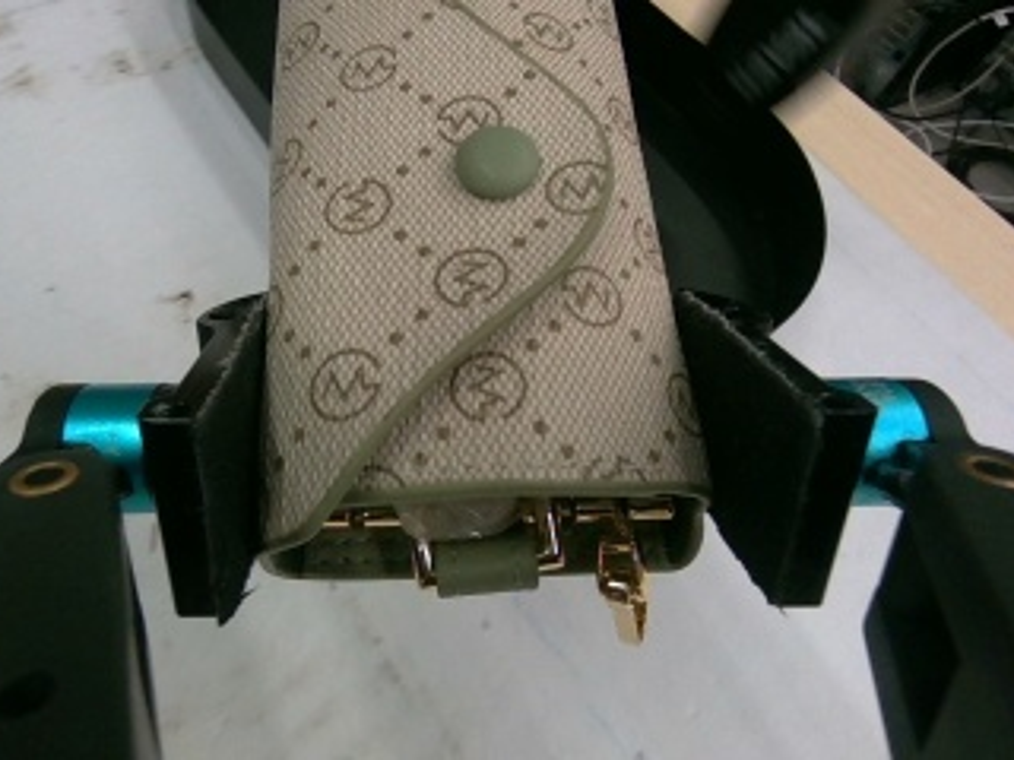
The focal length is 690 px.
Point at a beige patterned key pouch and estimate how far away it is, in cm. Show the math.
Location: (480, 394)
Edge pixels: (274, 283), (667, 283)
Size in pixels = 667 - 274 = 393 px
Actual size ~ 5.7 cm
Depth = focal length * actual size / size in pixels = 690 * 5.7 / 393 = 10.0 cm
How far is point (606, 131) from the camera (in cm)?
10.9
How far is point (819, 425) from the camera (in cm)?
7.4
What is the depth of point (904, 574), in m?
0.076
